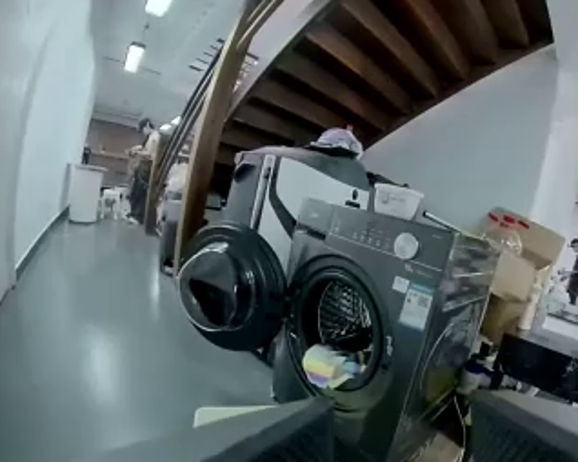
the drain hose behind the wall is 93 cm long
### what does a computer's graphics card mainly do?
it handles the work of drawing images and video for the screen.

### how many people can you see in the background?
one

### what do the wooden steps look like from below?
dark brown parallel slats

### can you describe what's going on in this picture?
a dark grey front-loading washing machine sits with its round door wide open and some pale, colourful cloth at the drum opening. it's near the underside of a wooden staircase, with a white tub on top and cardboard boxes to the right. on the left, a shiny grey floor leads back to a person standing in the distance.

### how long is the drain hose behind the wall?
the drain hose behind the wall is 93 cm long.

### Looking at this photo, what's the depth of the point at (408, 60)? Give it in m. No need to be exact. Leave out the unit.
1.7

